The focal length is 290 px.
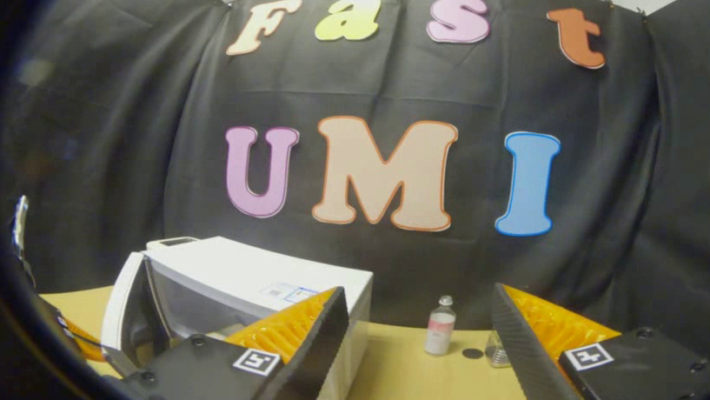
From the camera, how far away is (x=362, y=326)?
555mm

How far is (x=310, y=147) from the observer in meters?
0.790

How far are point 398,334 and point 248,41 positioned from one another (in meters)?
1.248

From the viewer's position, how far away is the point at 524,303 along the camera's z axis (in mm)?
110

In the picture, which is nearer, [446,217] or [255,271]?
[255,271]

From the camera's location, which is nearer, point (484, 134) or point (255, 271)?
point (255, 271)

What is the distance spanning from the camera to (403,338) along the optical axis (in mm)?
688

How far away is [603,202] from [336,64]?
3.061ft

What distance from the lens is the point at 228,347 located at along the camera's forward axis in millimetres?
82

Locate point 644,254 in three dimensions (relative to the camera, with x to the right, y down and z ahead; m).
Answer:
(0.830, 0.227, 0.471)

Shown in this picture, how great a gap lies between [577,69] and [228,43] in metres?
1.290

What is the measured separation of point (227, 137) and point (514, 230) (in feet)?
3.161

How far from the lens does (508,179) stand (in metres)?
0.648

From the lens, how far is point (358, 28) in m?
0.745

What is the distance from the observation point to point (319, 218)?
79.5 centimetres

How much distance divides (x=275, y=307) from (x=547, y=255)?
697 mm

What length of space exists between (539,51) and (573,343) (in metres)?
0.889

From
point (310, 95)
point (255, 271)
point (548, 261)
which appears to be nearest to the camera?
point (255, 271)

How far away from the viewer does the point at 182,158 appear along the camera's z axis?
0.950 m

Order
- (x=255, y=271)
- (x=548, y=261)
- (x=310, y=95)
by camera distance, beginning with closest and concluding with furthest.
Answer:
(x=255, y=271)
(x=548, y=261)
(x=310, y=95)

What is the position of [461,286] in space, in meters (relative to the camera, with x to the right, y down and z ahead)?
(0.285, 0.283, 0.705)

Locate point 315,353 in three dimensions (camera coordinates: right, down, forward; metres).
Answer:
(-0.020, 0.072, 0.099)
